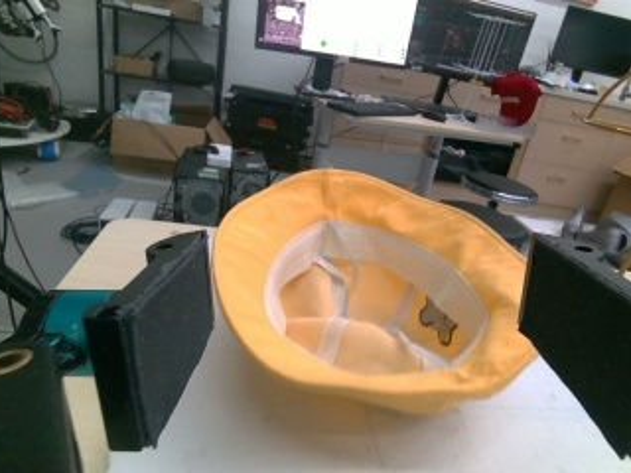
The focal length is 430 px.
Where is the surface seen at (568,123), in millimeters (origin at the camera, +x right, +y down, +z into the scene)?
(1652, -740, 2734)

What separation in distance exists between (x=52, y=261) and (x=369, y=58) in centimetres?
140.4

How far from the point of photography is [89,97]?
286.1 centimetres

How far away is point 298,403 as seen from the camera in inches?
10.18

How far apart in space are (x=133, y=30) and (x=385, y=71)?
67.12 inches

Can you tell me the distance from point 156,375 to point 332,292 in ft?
0.864

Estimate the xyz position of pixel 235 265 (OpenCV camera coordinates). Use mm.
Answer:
(-48, 17, 260)

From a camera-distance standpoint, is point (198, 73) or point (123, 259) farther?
point (198, 73)

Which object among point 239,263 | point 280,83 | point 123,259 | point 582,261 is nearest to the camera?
point 582,261

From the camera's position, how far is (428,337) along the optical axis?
0.329 metres

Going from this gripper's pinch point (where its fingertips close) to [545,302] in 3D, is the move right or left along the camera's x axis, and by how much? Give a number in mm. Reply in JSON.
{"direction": "right", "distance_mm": 38}

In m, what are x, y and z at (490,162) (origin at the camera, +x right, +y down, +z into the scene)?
(1.183, -0.502, 2.869)

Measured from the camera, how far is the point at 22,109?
2312mm

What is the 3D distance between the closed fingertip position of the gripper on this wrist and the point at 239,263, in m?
0.162

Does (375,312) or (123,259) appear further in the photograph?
(123,259)

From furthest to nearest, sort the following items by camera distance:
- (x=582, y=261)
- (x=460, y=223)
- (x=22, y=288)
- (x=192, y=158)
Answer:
1. (x=192, y=158)
2. (x=22, y=288)
3. (x=460, y=223)
4. (x=582, y=261)

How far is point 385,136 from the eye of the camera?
2704 millimetres

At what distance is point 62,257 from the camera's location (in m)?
1.545

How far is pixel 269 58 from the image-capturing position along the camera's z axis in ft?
9.488

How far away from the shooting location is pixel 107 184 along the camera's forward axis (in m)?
2.206

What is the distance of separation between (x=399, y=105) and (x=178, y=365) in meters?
1.788

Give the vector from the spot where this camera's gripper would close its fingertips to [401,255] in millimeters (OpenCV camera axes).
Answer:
(57, 8, 232)

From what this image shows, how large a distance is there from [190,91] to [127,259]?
2723mm

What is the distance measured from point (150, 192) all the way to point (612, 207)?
9.605 feet

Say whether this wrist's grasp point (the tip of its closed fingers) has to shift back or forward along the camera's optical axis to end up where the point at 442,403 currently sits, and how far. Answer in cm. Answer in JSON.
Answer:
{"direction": "forward", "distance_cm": 6.7}

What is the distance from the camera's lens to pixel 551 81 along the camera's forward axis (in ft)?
8.905

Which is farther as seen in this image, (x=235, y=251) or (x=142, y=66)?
(x=142, y=66)
